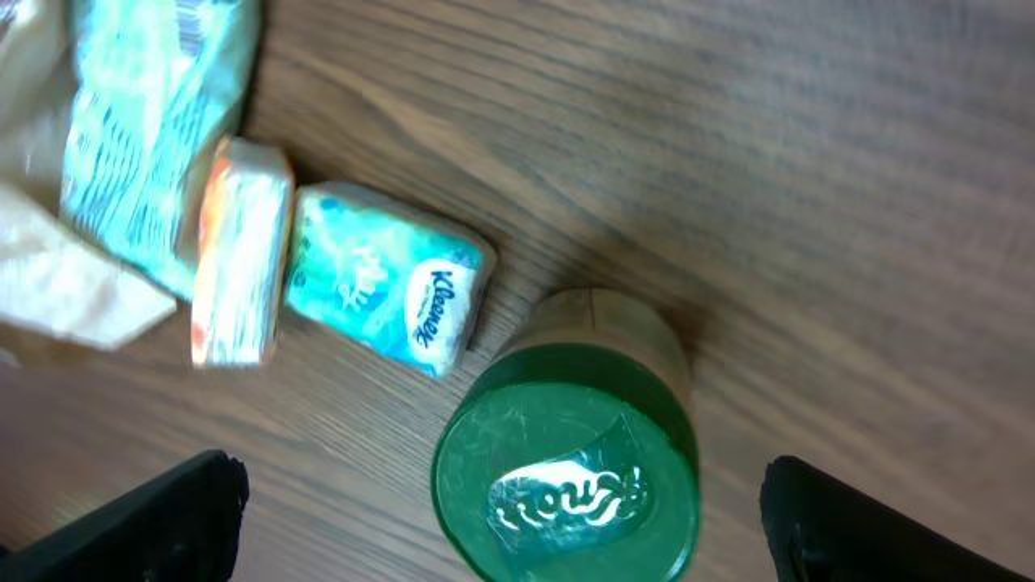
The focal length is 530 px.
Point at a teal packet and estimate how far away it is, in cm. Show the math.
Position in the image: (390, 269)
Edges: (293, 240), (474, 312)
Apparent span = √((474 - 293)² + (312 - 240)²) = 195 px
Real span ≈ 7.1 cm
Distance = focal length × real span / apparent span = 530 × 7.1 / 195 = 19.3 cm
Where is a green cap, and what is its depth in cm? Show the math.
Position in the image: (566, 493)
Edges: (433, 464), (695, 461)
Apparent span = √((695 - 433)² + (464 - 461)²) = 262 px
Real span ≈ 6.1 cm
Distance = focal length × real span / apparent span = 530 × 6.1 / 262 = 12.3 cm
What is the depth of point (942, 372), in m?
0.172
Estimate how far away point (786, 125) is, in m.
0.165
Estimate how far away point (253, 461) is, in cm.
26.4
